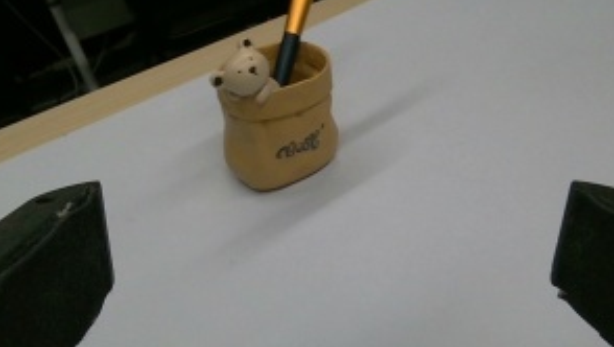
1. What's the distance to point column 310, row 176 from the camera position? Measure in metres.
Its depth is about 0.327 m.
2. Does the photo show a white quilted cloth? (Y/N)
N
